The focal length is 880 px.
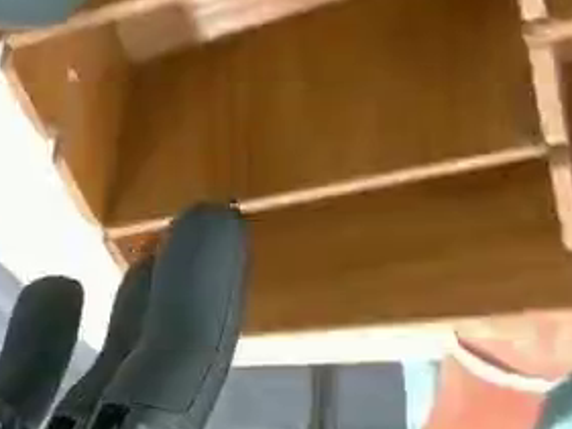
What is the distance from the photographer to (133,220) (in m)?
0.217

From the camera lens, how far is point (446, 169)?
19.4cm

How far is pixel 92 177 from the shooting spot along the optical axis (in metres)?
0.215

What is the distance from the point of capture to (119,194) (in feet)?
0.731

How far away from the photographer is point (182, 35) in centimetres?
23.5
